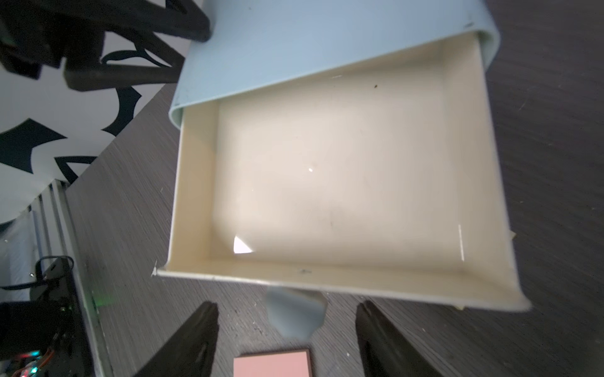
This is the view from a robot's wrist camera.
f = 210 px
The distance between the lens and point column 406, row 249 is 107 mm.
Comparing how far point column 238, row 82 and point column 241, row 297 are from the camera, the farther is point column 241, row 297.
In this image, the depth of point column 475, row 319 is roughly 172 mm.
